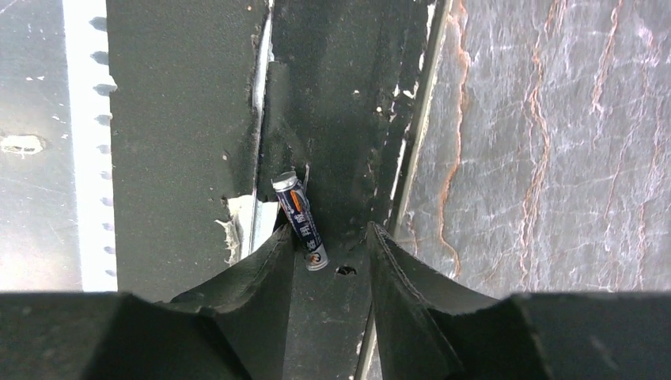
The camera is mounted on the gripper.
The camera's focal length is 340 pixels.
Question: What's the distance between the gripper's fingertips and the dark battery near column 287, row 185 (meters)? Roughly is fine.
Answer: Something like 0.03 m.

